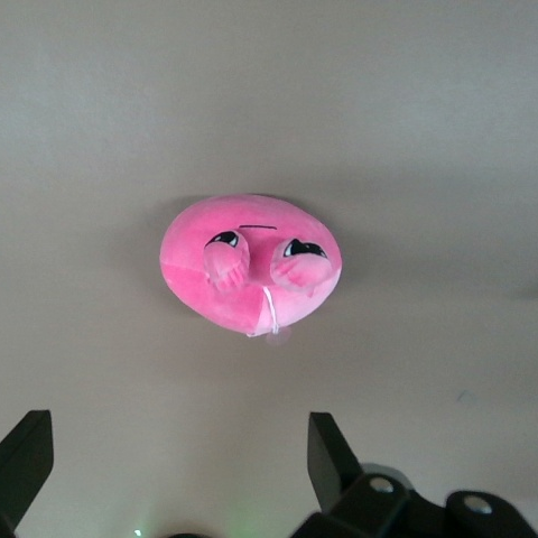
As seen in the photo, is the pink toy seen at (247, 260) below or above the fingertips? Above.
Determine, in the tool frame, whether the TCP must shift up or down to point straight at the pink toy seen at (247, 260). Up.
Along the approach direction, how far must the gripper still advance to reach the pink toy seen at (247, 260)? Roughly 8.3 in.
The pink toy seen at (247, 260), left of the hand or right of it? Right.
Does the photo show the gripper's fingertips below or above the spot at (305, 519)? Above.
